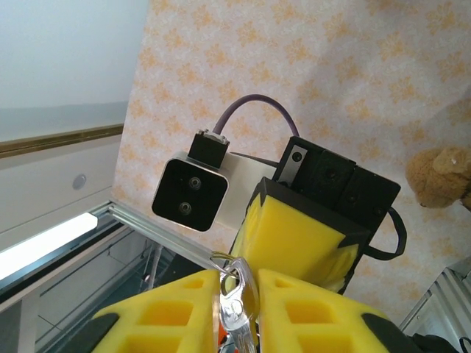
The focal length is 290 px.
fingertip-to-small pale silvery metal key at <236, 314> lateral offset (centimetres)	0.1 left
